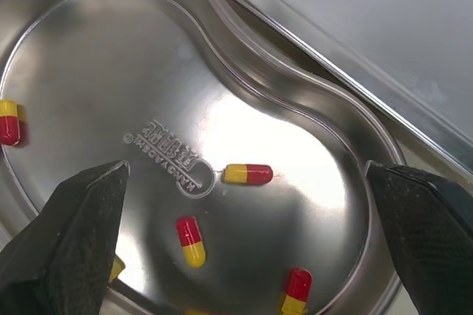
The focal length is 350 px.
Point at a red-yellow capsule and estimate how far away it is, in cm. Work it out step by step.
Pixel: (187, 227)
Endpoints: (184, 217), (199, 267)
Apparent size = √((199 − 184)² + (267 − 217)²) = 52 px
Real size ≈ 1.9 cm
Distance from the camera = focal length × real size / apparent size = 350 × 1.9 / 52 = 12.8 cm
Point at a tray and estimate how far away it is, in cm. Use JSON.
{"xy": [125, 56], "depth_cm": 14.9}
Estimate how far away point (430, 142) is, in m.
0.123
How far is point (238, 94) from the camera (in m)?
0.145
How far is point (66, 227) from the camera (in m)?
0.060
